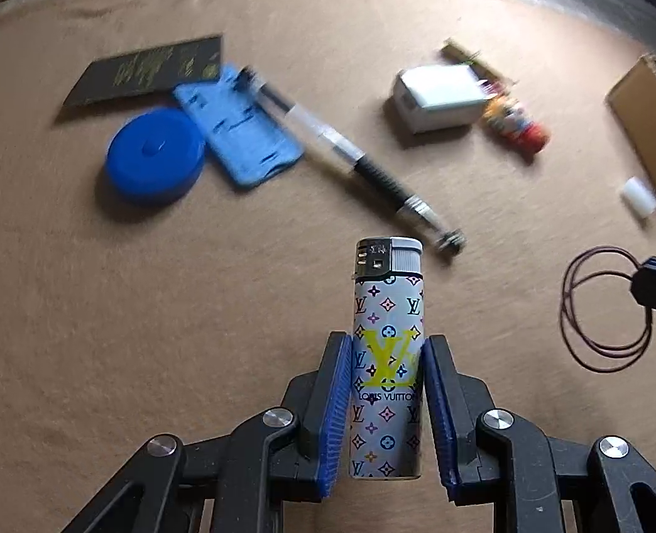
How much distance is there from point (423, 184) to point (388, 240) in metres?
0.076

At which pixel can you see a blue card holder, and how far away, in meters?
(244, 127), 0.183 meters

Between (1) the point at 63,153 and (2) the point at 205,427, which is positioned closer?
(2) the point at 205,427

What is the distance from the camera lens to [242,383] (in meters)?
0.147

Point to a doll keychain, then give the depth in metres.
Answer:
(518, 122), 0.205 metres

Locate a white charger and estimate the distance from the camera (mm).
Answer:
(436, 100), 188 mm

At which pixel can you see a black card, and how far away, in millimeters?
(146, 67), 189 millimeters

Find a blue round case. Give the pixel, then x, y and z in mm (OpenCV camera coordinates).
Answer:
[153,156], at (-82, -49, 161)

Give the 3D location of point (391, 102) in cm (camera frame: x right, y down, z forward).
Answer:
(3.6, -9.7, 21.2)

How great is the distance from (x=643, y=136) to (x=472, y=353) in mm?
261

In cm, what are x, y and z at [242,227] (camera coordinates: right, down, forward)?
(-3.9, -1.7, 17.0)

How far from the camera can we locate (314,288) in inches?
6.49

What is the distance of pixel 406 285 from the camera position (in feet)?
0.412

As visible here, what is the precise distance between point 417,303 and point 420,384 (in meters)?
0.027

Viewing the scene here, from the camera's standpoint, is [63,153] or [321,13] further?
[321,13]

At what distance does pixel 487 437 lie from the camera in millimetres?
72

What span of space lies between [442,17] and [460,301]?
24.0 cm

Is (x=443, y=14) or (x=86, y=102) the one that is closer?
(x=86, y=102)

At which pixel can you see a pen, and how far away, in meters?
[354, 164], 0.180 meters

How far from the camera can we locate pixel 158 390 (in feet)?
0.459

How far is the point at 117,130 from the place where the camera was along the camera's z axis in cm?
17.7

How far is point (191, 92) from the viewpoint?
0.184m

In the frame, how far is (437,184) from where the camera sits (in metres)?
0.194
